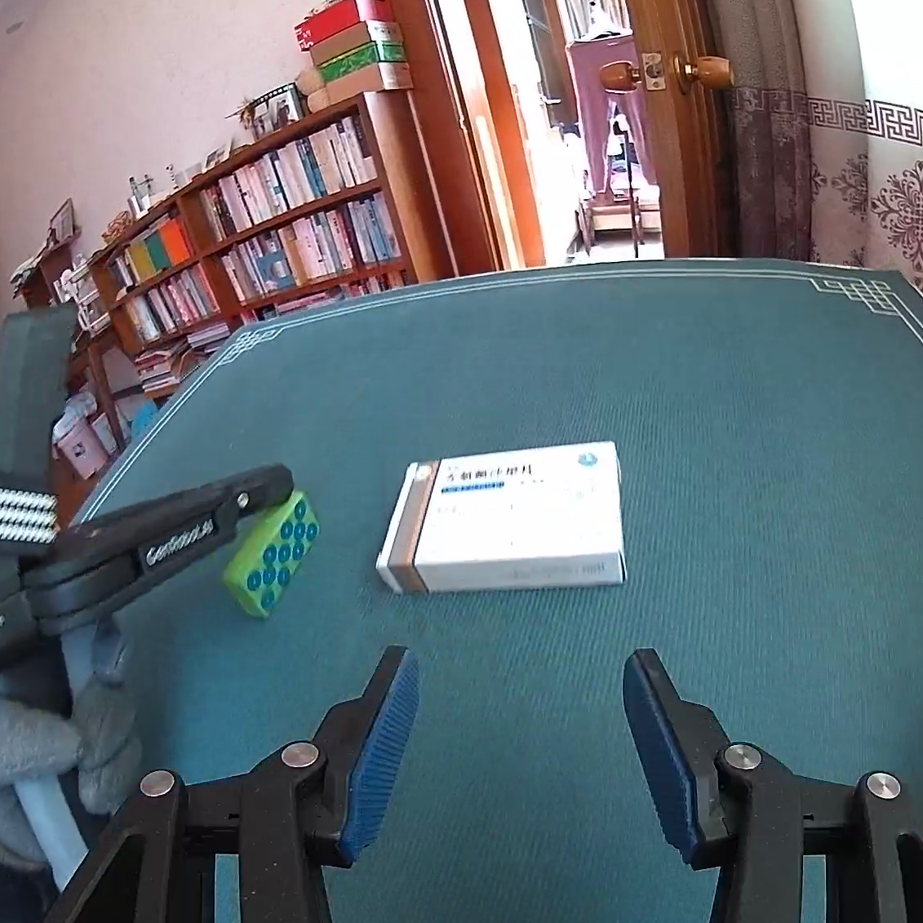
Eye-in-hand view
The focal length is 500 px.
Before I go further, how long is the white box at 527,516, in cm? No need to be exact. 10
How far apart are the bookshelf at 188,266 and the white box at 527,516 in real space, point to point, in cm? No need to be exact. 194
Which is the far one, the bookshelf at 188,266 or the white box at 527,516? bookshelf
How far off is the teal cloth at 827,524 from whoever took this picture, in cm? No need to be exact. 19
